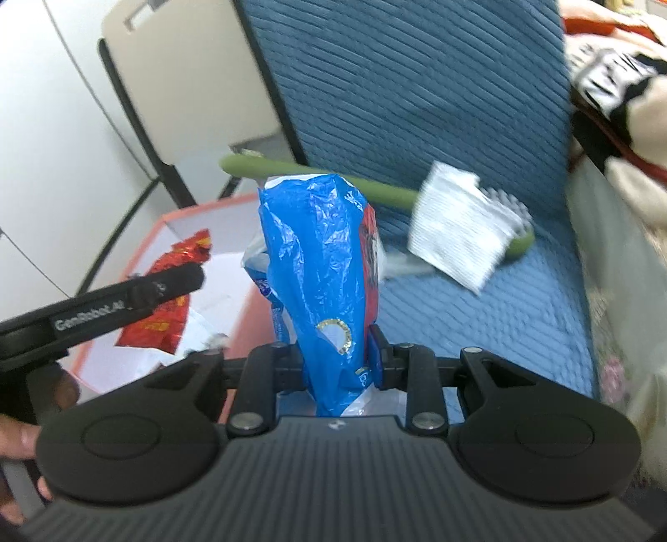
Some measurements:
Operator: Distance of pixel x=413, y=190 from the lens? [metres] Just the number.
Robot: 0.387
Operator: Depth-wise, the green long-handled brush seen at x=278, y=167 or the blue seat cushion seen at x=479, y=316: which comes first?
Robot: blue seat cushion
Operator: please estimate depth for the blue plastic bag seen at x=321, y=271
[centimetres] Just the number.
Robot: 11.8
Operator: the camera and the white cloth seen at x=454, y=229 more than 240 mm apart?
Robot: yep
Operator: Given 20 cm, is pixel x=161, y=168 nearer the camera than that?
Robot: nope
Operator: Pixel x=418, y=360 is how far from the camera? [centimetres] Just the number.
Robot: 8.5
